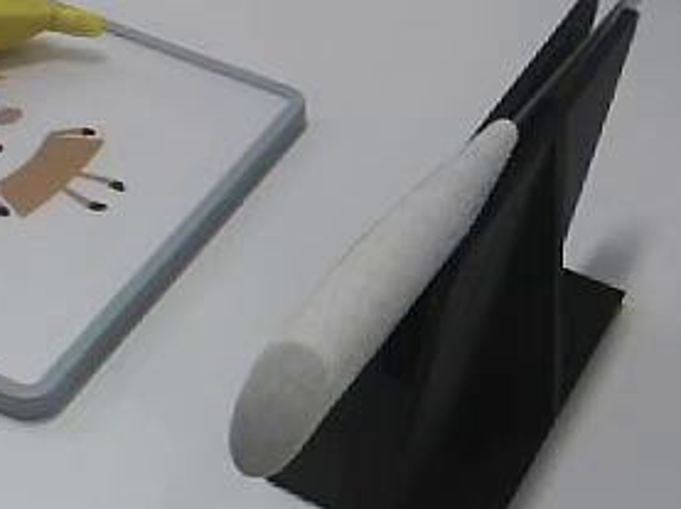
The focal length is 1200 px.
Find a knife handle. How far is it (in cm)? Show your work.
Pixel: (382, 288)
Edges: (335, 264), (401, 315)
Span in the image = √((401 - 335)² + (315 - 264)²) = 83 px
Actual span ≈ 2.0 cm
Depth = focal length · actual span / span in the image = 1200 · 2.0 / 83 = 28.9 cm
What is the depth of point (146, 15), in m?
0.60
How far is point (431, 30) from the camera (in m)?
0.60
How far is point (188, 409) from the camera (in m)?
0.45
